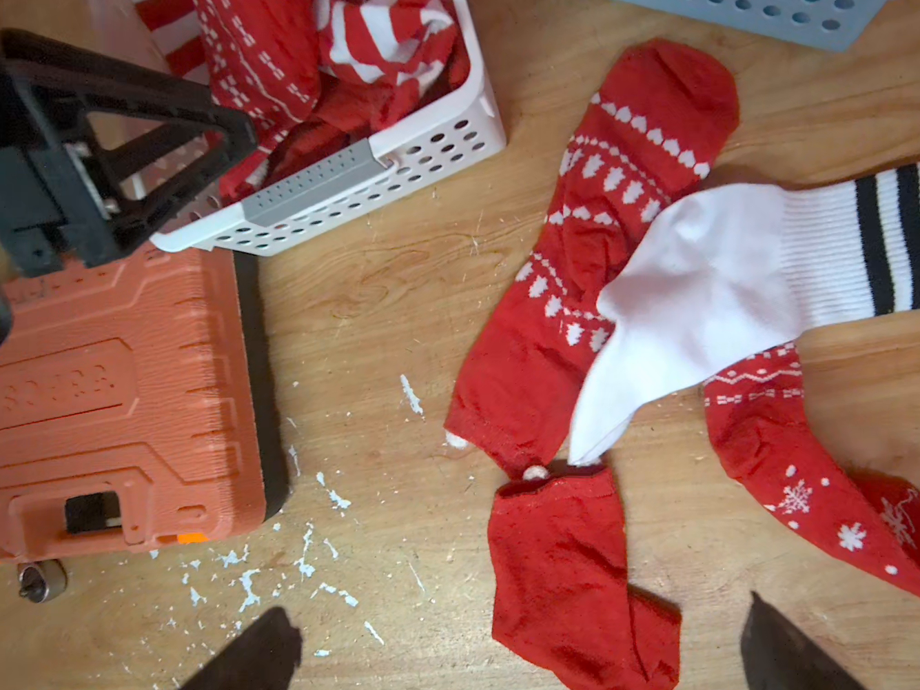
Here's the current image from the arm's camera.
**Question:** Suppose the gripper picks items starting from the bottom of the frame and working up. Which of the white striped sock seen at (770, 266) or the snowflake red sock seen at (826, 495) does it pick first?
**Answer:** the snowflake red sock

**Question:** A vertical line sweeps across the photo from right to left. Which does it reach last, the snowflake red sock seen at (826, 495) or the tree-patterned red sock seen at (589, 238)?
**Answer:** the tree-patterned red sock

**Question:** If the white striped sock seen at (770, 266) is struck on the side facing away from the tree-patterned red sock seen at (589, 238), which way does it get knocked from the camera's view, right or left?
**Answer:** left

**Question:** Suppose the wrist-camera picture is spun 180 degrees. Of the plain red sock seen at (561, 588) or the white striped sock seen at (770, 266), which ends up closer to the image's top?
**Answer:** the plain red sock

